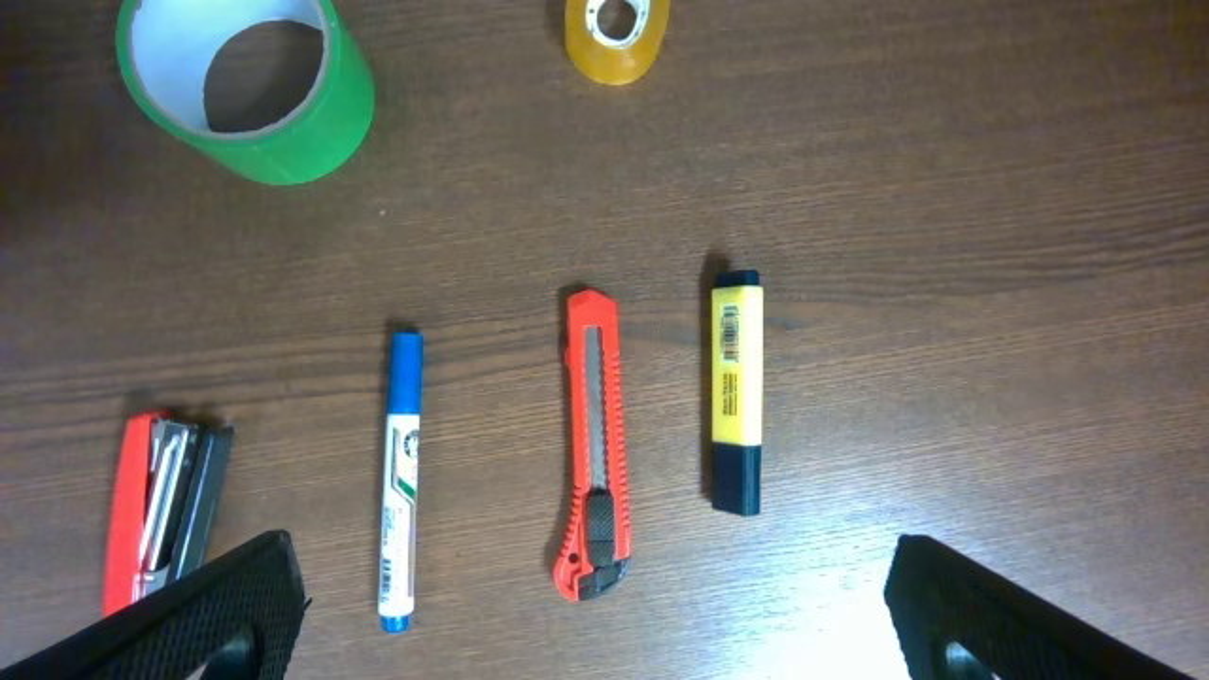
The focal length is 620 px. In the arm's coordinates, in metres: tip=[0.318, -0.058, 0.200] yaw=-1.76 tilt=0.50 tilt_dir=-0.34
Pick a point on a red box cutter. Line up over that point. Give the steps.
Red box cutter: pixel (594, 556)
Where the gripper would land: (565, 434)
Gap right in the image ≈ 0.015 m
Gap up in the image ≈ -0.056 m
Image right, in the arm's axes = (cos(yaw), sin(yaw)) = (cos(-1.76), sin(-1.76)) = (-0.188, -0.982)
Image up, in the arm's axes = (-sin(yaw), cos(yaw)) = (0.982, -0.188)
Move = gap right × image right + gap up × image up = 0.015 × (-0.188, -0.982) + (-0.056) × (0.982, -0.188) = (-0.058, -0.004) m
New position = tip + move = (0.318, -0.058) + (-0.058, -0.004) = (0.260, -0.062) m
Length of the move = √((-0.058)² + (-0.004)²) = 0.058 m
Lined up to begin with (within 0.02 m)? 0.058 ≥ 0.02, so no
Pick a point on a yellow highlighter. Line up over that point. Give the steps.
Yellow highlighter: pixel (737, 305)
Where the gripper would land: (565, 434)
Gap right in the image ≈ 0.081 m
Gap up in the image ≈ 0.063 m
Image right, in the arm's axes = (cos(yaw), sin(yaw)) = (cos(-1.76), sin(-1.76)) = (-0.188, -0.982)
Image up, in the arm's axes = (-sin(yaw), cos(yaw)) = (0.982, -0.188)
Move = gap right × image right + gap up × image up = 0.081 × (-0.188, -0.982) + 0.063 × (0.982, -0.188) = (0.047, -0.091) m
New position = tip + move = (0.318, -0.058) + (0.047, -0.091) = (0.365, -0.149) m
Length of the move = √(0.047² + (-0.091)²) = 0.102 m
Lined up to begin with (within 0.02 m)? 0.102 ≥ 0.02, so no
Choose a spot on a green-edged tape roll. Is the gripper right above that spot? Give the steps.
Green-edged tape roll: pixel (174, 31)
Where the gripper would land: (565, 434)
Gap right in the image ≈ -0.176 m
Gap up in the image ≈ 0.179 m
Image right, in the arm's axes = (cos(yaw), sin(yaw)) = (cos(-1.76), sin(-1.76)) = (-0.188, -0.982)
Image up, in the arm's axes = (-sin(yaw), cos(yaw)) = (0.982, -0.188)
Move = gap right × image right + gap up × image up = -0.176 × (-0.188, -0.982) + 0.179 × (0.982, -0.188) = (0.209, 0.139) m
New position = tip + move = (0.318, -0.058) + (0.209, 0.139) = (0.527, 0.081) m
Length of the move = √(0.209² + 0.139²) = 0.251 m
Lined up (within 0.02 m)? 0.251 ≥ 0.02, so no
